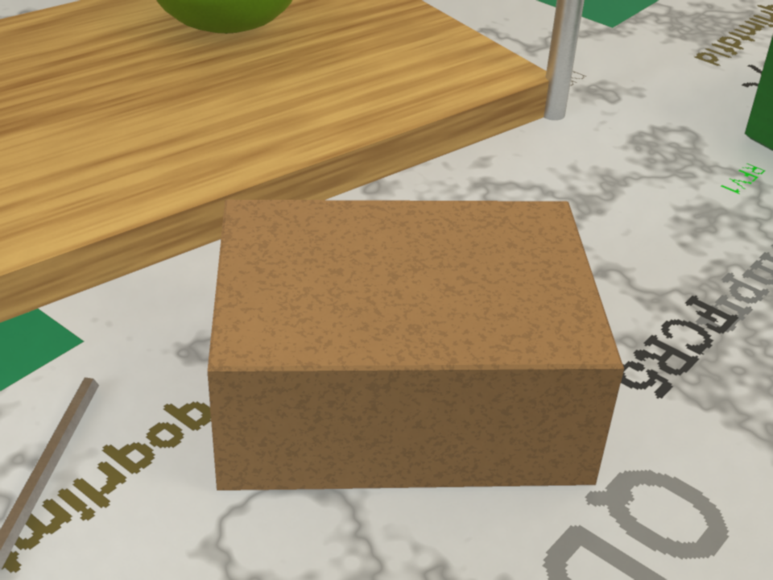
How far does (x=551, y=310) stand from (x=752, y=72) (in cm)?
24.8

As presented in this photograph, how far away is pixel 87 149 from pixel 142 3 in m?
0.116

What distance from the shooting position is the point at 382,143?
37.7cm

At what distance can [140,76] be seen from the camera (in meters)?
0.405

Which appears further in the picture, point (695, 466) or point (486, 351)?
point (695, 466)

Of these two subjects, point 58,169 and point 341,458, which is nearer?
point 341,458

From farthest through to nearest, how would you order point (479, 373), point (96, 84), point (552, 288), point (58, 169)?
1. point (96, 84)
2. point (58, 169)
3. point (552, 288)
4. point (479, 373)

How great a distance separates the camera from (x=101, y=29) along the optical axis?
43.4cm

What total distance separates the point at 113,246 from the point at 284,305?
0.088m

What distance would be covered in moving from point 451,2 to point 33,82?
0.201 metres

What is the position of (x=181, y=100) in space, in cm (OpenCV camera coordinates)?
(-7.3, -6.8, 39.2)

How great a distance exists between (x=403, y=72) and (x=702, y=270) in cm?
13.7

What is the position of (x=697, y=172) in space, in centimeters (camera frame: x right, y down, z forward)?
(11.3, -4.3, 39.9)

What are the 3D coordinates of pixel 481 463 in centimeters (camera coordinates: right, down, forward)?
(2.3, 4.3, 27.0)

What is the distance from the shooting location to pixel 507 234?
11.47 inches

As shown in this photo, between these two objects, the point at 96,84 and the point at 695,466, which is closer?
the point at 695,466

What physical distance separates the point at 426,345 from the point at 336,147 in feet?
0.441

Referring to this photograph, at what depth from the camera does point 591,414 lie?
26.1 centimetres

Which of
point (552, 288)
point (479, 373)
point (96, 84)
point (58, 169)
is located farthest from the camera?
point (96, 84)

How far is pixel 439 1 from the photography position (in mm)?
507

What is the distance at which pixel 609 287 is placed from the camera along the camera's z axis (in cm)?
34.3

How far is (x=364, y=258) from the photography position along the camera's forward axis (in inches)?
11.02

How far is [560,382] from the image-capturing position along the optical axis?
0.834 feet
